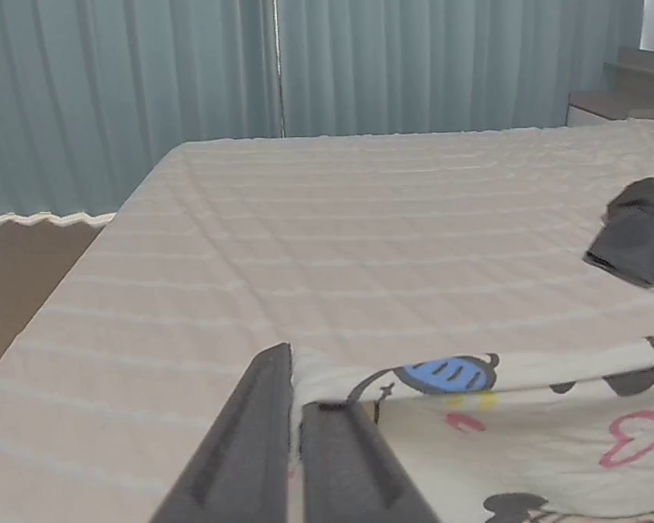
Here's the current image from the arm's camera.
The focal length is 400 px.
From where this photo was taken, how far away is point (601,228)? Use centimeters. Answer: 69.2 cm, roughly.
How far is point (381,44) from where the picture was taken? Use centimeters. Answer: It's roughly 127.8 cm from the lens.
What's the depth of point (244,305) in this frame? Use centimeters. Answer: It's about 56.2 cm away.
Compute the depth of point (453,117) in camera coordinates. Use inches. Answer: That's 57.8 in.
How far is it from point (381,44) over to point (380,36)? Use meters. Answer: Straight line: 0.028 m.
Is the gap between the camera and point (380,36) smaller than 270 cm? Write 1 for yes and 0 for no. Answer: 1
